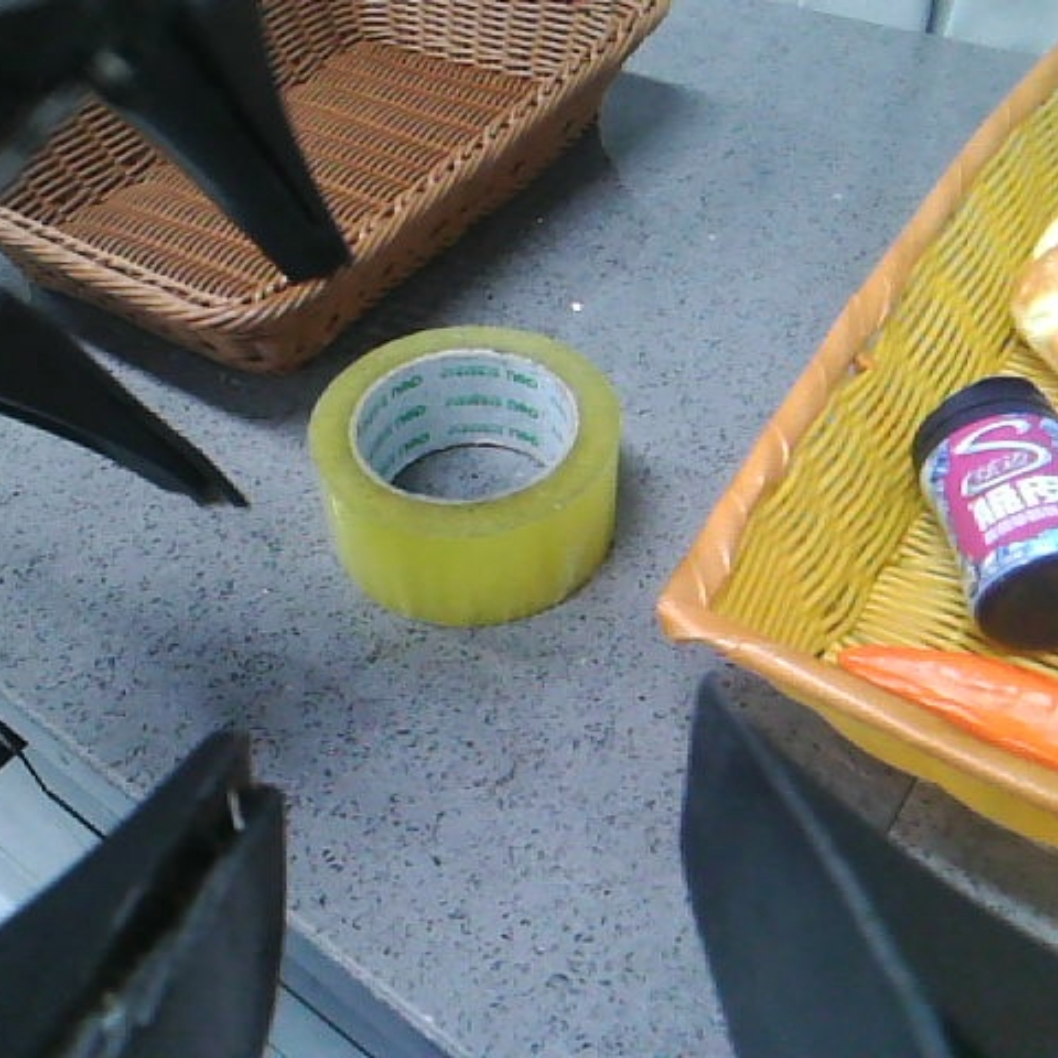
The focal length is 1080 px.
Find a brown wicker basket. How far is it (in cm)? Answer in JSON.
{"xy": [428, 104], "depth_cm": 62.2}
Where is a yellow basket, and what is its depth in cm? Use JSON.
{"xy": [821, 556], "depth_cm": 34.6}
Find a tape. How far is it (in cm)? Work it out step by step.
Location: (488, 560)
Opposite edges: (320, 476), (616, 476)
Size in pixels = 616 - 320 = 296 px
Real size ≈ 10.1 cm
Distance = focal length * real size / size in pixels = 1080 * 10.1 / 296 = 36.9 cm
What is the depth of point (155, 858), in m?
0.085
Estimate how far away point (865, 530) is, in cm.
36.5
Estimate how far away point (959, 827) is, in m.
0.316
